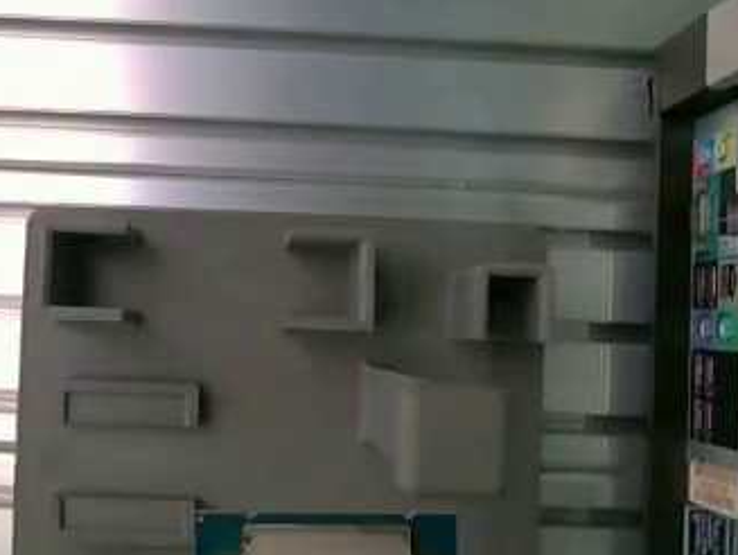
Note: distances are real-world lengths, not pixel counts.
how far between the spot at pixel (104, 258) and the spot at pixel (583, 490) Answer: Close to 22.6 centimetres.
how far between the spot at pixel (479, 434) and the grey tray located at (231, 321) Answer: Close to 15.8 centimetres.
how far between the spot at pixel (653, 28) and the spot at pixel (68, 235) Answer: Close to 26.6 centimetres.
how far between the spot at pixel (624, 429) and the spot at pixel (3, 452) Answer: Close to 26.5 centimetres.
